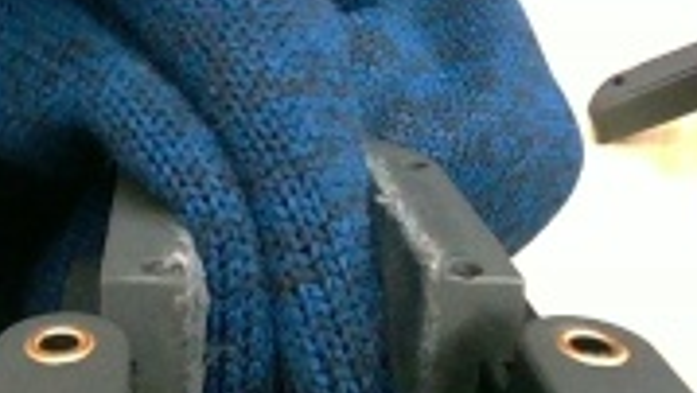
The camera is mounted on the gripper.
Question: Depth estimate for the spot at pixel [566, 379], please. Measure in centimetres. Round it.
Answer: 7 centimetres

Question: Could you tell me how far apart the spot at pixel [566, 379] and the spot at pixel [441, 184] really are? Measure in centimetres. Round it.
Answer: 3 centimetres

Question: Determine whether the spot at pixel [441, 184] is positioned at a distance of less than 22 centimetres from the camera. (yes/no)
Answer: yes

